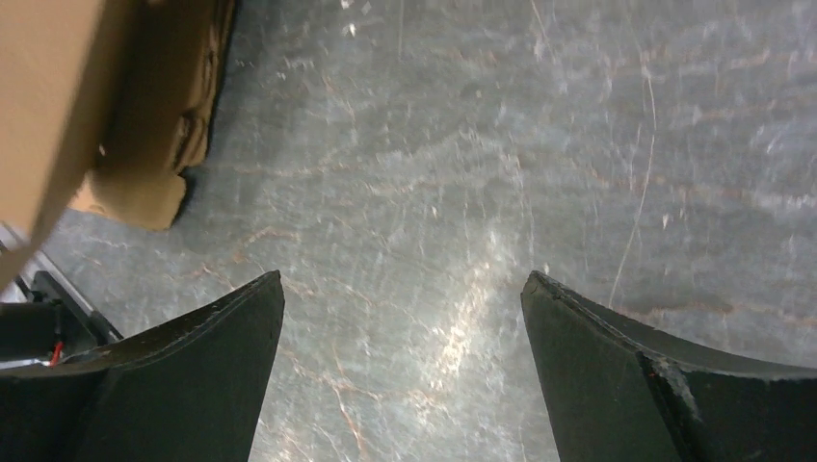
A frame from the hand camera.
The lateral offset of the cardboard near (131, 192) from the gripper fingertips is 26.3 centimetres to the left.
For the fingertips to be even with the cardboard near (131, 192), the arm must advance 20.0 centimetres.
